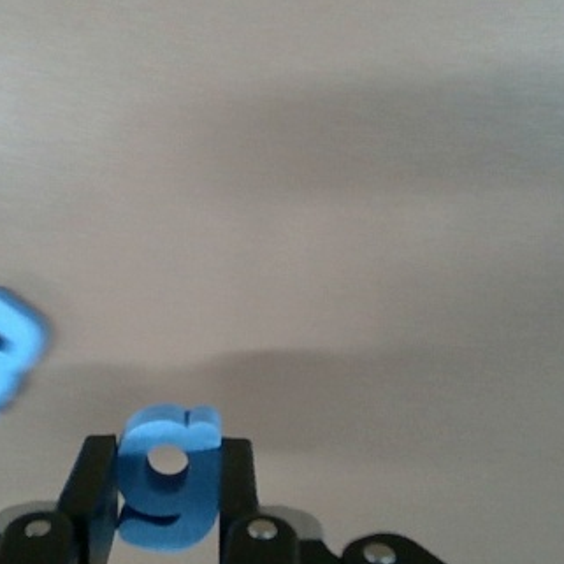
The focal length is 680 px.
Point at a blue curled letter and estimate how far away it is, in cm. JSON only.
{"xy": [171, 508], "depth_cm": 14.3}
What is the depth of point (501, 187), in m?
0.191
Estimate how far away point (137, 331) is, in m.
0.202
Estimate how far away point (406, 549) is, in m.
0.110
